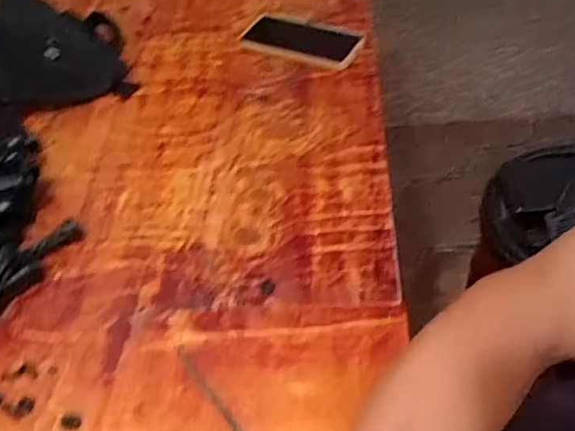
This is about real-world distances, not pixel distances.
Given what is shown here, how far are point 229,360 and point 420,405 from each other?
172 millimetres

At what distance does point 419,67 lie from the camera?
1.68 meters

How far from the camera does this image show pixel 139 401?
470 millimetres

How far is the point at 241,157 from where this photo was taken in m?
0.65

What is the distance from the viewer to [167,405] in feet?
1.53

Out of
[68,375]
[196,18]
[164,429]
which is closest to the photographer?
[164,429]

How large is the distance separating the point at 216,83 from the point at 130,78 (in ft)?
0.40

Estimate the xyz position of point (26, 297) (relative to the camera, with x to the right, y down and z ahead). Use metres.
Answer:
(-0.253, 0.080, 0.563)

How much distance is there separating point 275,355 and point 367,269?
0.12 m

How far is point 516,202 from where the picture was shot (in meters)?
0.65

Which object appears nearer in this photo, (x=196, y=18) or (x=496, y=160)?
(x=196, y=18)

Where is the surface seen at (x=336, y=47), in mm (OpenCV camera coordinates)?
(66, -223, 748)

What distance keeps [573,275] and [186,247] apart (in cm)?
36.2

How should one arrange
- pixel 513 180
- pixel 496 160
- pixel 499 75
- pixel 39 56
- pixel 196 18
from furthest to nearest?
pixel 499 75
pixel 496 160
pixel 196 18
pixel 39 56
pixel 513 180

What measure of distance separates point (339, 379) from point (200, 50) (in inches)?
20.59

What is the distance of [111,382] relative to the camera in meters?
0.48

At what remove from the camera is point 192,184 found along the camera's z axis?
63.7cm

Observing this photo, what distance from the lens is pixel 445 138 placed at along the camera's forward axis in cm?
154.6

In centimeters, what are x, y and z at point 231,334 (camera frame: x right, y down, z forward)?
(-4.9, 10.4, 50.2)

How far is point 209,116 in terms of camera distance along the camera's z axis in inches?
27.93

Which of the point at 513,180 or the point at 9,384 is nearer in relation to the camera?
the point at 9,384

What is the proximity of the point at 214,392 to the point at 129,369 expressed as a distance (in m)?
0.08
